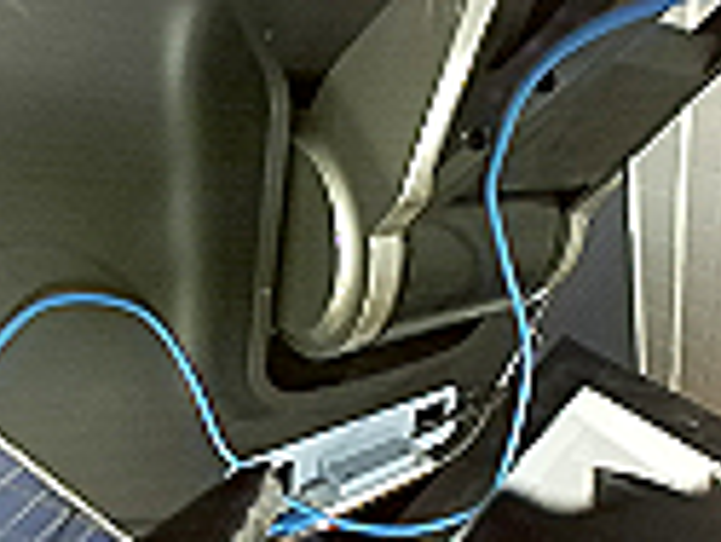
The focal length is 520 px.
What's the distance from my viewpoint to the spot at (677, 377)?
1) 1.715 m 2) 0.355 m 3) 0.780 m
1) 1.715 m

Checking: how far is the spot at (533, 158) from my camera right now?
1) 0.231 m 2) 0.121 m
1) 0.231 m

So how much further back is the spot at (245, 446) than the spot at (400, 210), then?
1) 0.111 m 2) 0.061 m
1) 0.111 m

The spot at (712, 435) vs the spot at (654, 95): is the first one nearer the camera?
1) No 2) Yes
1) No

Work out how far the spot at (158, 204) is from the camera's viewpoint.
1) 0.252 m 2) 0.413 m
1) 0.252 m

